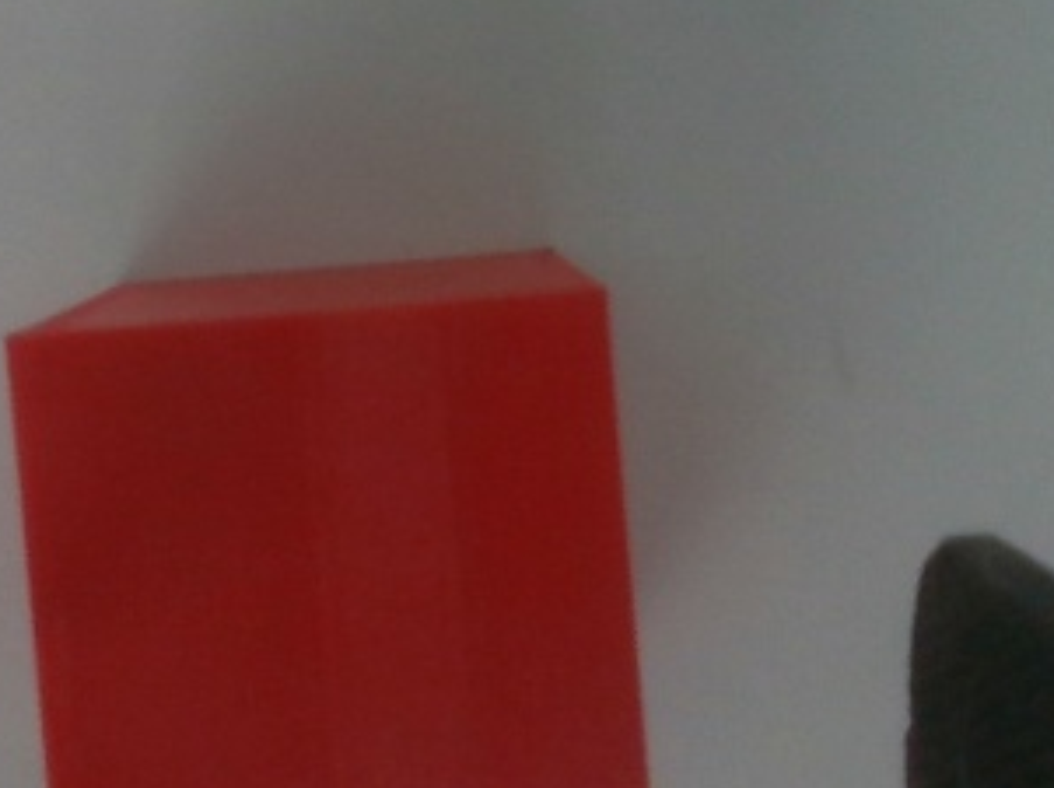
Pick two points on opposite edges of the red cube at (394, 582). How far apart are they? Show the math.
True size: about 5.0 cm
Edge pixels: (37, 613), (627, 563)
Apparent size = sqrt((627 - 37)^2 + (613 - 563)^2) = 592 px
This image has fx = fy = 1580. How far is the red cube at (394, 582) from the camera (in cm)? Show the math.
Depth = focal length * true size / apparent size = 1580 * 5.0 / 592 = 13.3 cm
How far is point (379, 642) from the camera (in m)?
0.14
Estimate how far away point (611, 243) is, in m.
0.18
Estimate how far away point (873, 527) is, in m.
0.18
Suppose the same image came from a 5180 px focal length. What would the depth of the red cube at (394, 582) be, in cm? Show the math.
Depth = focal length * true size / apparent size = 5180 * 5.0 / 592 = 43.8 cm
